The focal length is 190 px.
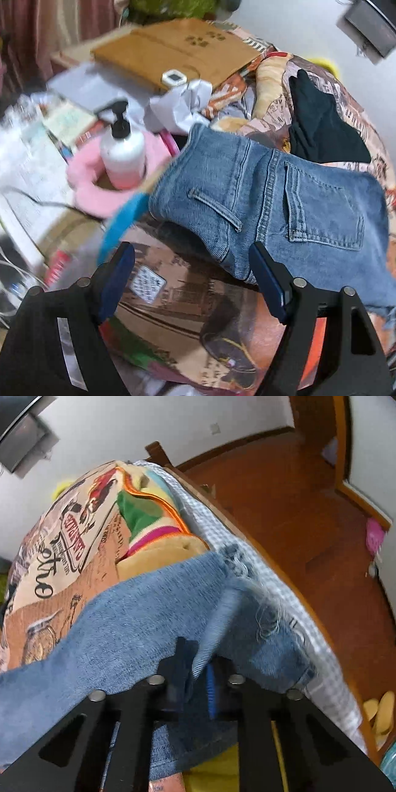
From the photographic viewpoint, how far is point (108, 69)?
1.248 ft

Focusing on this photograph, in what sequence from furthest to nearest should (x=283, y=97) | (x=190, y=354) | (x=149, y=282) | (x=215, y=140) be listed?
(x=283, y=97) → (x=215, y=140) → (x=149, y=282) → (x=190, y=354)

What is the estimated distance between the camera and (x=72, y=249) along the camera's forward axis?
269 millimetres

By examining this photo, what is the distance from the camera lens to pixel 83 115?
0.34 m

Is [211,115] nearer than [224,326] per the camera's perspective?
No

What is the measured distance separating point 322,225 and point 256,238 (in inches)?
3.35

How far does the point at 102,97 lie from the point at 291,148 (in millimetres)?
450

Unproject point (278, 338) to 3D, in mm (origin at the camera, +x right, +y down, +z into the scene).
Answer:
(67, 115, 111)

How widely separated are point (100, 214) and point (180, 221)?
8.19 inches

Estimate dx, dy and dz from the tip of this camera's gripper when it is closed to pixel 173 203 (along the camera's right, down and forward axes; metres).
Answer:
(-0.014, -0.029, 0.013)

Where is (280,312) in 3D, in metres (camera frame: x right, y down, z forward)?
(0.035, 0.048, 0.063)

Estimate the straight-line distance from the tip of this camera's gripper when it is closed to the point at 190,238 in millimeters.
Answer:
50

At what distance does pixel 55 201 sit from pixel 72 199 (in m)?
0.04

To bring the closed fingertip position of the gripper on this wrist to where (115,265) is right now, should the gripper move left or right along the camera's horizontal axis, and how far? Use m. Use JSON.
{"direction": "left", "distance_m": 0.037}

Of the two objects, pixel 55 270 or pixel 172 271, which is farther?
pixel 55 270

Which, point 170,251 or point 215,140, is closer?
point 170,251

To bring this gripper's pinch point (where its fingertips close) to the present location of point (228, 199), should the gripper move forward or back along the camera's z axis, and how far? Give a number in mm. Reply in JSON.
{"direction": "forward", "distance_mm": 41}

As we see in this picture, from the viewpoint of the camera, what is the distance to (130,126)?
241mm

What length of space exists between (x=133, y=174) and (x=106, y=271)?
0.23 metres

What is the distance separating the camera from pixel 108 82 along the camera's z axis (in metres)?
0.37

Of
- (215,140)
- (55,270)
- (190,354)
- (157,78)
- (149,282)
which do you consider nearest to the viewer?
(190,354)

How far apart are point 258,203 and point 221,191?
3.8cm

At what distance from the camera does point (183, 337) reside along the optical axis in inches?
4.73

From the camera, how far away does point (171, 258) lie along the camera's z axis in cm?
16.3

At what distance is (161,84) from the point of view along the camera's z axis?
0.32 m

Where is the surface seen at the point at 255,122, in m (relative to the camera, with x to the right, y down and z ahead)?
(0.103, -0.135, 0.303)

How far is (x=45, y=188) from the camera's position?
28.1cm
